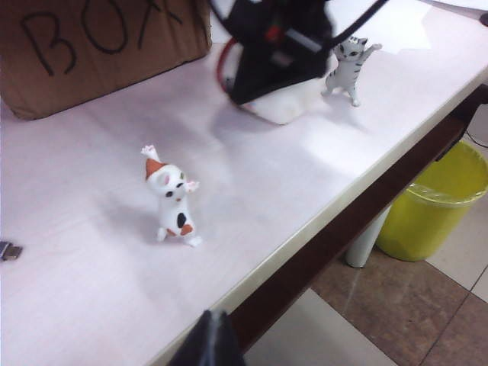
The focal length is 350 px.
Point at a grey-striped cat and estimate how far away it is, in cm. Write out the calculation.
Location: (348, 64)
Edge pixels: (342, 88), (362, 38)
Size in the image = sqrt((362 - 342)^2 + (88 - 38)^2) = 54 px
Actual size ≈ 4.2 cm
Depth = focal length * actual size / size in the image = 350 * 4.2 / 54 = 27.2 cm
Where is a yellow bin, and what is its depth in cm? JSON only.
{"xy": [435, 201], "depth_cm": 82.8}
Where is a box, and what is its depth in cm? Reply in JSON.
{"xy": [92, 46], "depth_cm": 28.3}
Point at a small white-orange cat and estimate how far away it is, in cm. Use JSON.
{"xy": [171, 198], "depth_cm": 18.0}
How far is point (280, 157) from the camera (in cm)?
25.1
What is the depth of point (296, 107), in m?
0.272
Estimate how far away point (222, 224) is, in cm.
21.3
